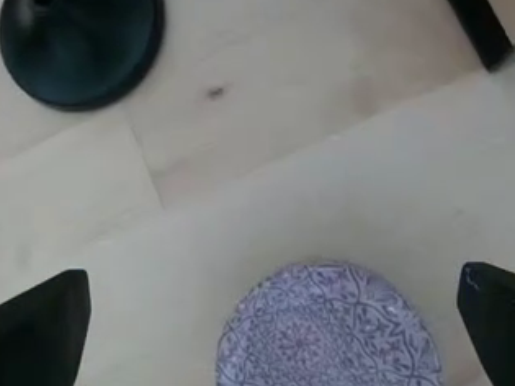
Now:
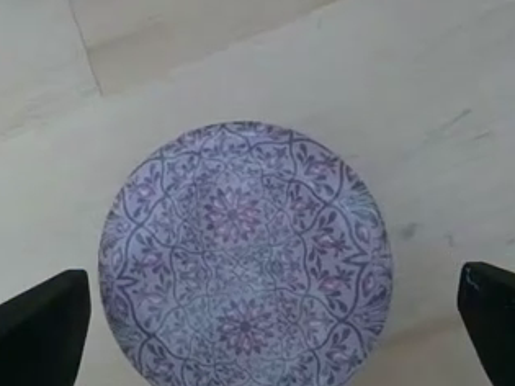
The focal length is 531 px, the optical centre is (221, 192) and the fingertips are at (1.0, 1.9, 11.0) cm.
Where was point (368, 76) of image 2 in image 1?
[380, 186]
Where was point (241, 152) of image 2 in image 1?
[281, 300]
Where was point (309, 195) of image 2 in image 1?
[341, 304]
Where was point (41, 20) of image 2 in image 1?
[114, 149]
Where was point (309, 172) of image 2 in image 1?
[333, 289]
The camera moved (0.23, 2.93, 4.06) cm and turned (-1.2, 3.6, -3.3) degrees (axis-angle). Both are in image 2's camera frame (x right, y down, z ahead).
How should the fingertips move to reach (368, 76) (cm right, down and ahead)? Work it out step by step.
In image 1: (380, 186)
Lens distortion: small
Without the rotation = (380, 186) rotated by (1.2, -3.6, 3.3) degrees = (345, 183)
Shift in y = 183 - 76 = 107 px
Pixels from centre = 183 - 192 = -9 px
Depth = (focal length * move down - pixels from centre * move ahead) / shift = (531 * 2.93 - (-9) * 4.06) / 107 = (1555.83 - (-36.54)) / 107 = 1592.37 / 107 = 14.9 cm
Right of the camera = (x - centre x) * depth / focal length = (368 - 221) * 14.9 / 531 = 4.1 cm
Down from the camera = (y - centre y) * depth / focal length = (76 - 192) * 14.9 / 531 = -3.3 cm
From the fingertips = (right, down, depth) - fingertips = (4.1, -3.3, 14.9) - (1.0, 1.9, 11.0) = (3.1, -5.2, 3.9) cm
Is that point where the fingertips would close? no
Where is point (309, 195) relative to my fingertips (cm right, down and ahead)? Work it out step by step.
In image 1: (341, 304)
Lens distortion: small
Without the rotation = (341, 304) rotated by (1.2, -3.6, 3.3) degrees = (300, 297)
Shift in y = 297 - 195 = 102 px
Pixels from centre = 297 - 192 = 105 px
Depth = (focal length * move down - pixels from centre * move ahead) / shift = (531 * 2.93 - 105 * 4.06) / 102 = (1555.83 - 426.3) / 102 = 1129.53 / 102 = 11.1 cm
Right of the camera = (x - centre x) * depth / focal length = (309 - 221) * 11.1 / 531 = 1.8 cm
Down from the camera = (y - centre y) * depth / focal length = (195 - 192) * 11.1 / 531 = 0.1 cm
From the fingertips = (right, down, depth) - fingertips = (1.8, 0.1, 11.1) - (1.0, 1.9, 11.0) = (0.8, -1.8, 0.1) cm
Is that point where the fingertips would close? maybe
